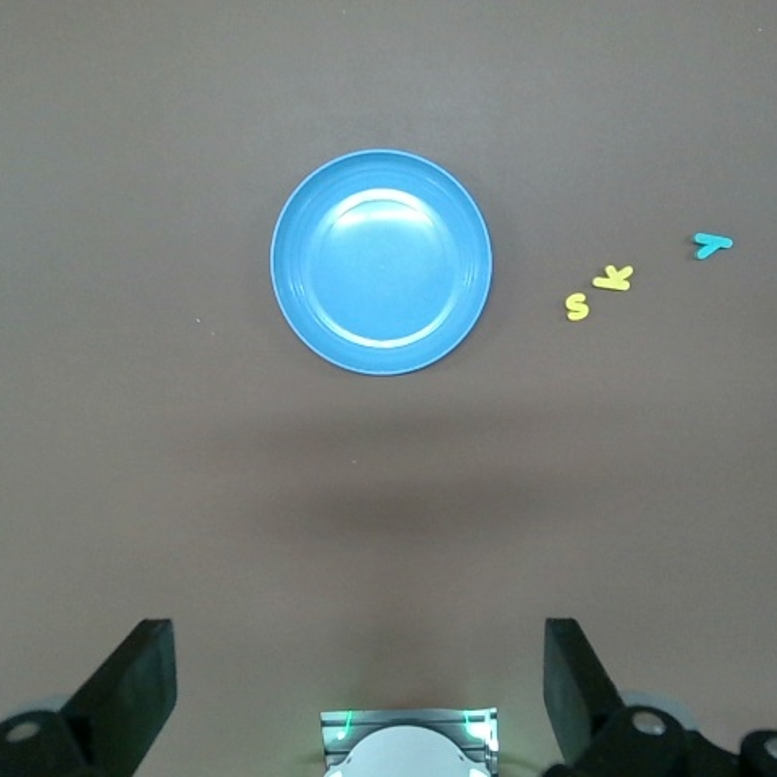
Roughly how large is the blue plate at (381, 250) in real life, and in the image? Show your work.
True size: about 19.8 cm
Opposite edges: (382, 149), (382, 374)
Size in the image = 374 - 149 = 225 px
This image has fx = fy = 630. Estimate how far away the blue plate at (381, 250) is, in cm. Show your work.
Depth = focal length * true size / size in the image = 630 * 19.8 / 225 = 55.4 cm
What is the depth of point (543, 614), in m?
0.658
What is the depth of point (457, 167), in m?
0.562
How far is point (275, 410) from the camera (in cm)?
61.5
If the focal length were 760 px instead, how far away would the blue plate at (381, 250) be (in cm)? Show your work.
Depth = focal length * true size / size in the image = 760 * 19.8 / 225 = 66.9 cm
